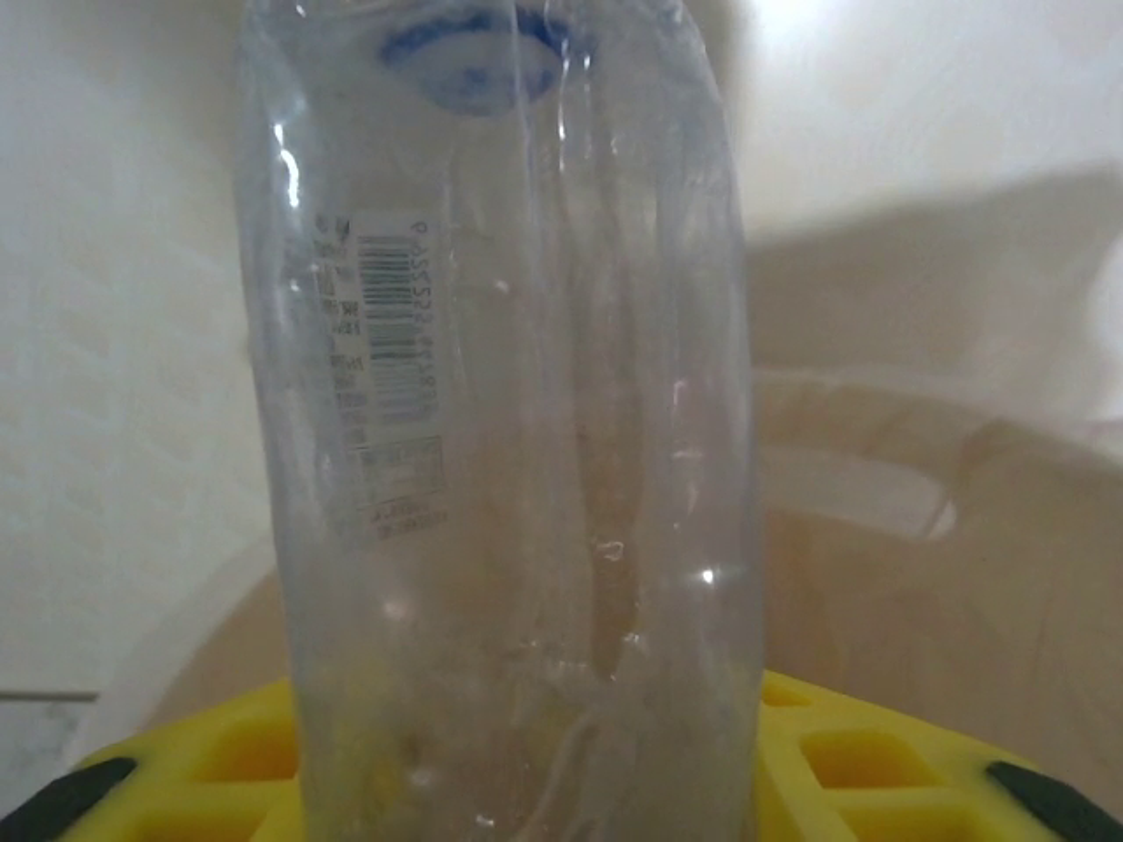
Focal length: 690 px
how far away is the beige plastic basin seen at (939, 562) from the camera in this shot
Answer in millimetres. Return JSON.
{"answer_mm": 210}
